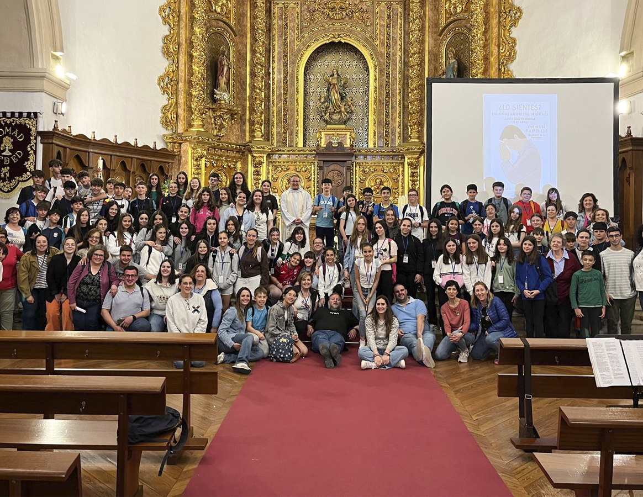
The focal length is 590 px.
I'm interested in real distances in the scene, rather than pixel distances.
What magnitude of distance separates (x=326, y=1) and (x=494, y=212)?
9.43 meters

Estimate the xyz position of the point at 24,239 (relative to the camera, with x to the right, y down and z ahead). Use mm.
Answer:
(-3722, -114, 7414)

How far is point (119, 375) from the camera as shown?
4.30m

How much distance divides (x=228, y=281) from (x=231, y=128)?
25.8 feet

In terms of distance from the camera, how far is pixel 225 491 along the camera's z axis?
3.53m

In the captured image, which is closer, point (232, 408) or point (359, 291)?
point (232, 408)

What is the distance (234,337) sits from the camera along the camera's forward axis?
6.59 m

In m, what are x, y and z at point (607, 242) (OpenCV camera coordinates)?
(3.57, -0.08, 7.39)

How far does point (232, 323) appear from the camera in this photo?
6.71 m

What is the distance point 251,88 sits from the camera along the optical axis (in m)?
14.9

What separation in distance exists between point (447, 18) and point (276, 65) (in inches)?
172

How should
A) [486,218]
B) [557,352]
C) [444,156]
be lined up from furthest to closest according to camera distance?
[444,156] → [486,218] → [557,352]

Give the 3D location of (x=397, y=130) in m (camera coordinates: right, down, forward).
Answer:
(1.91, -2.98, 14.92)

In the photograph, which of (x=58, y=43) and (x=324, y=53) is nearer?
(x=58, y=43)

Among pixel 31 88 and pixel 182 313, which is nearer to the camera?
pixel 182 313

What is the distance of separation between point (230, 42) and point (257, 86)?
4.07 ft

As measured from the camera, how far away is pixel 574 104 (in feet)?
32.0

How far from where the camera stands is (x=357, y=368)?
636 cm

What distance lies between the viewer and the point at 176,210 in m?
8.59

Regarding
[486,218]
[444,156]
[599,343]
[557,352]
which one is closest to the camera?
[599,343]

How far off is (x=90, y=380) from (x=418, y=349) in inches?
163

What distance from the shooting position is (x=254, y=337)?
657cm

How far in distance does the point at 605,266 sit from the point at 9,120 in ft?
31.3
